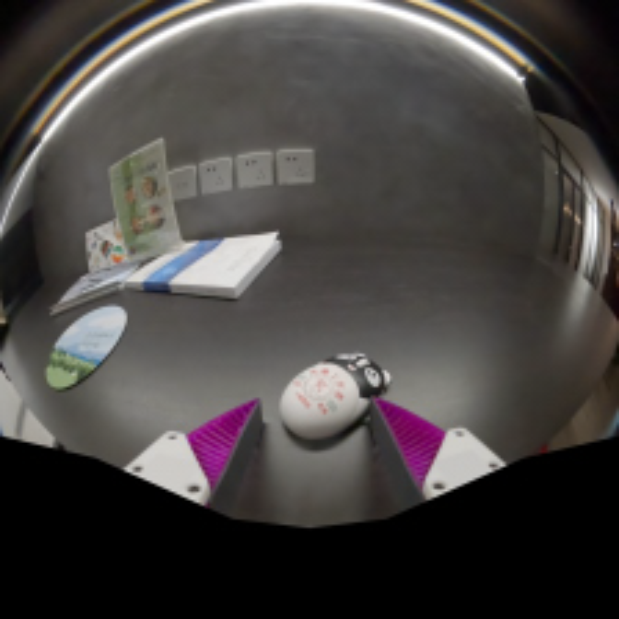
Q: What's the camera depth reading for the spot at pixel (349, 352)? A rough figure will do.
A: 26 centimeters.
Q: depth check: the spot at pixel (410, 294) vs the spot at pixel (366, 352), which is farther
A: The spot at pixel (410, 294).
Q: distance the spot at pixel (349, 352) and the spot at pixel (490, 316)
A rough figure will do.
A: 24 centimeters.
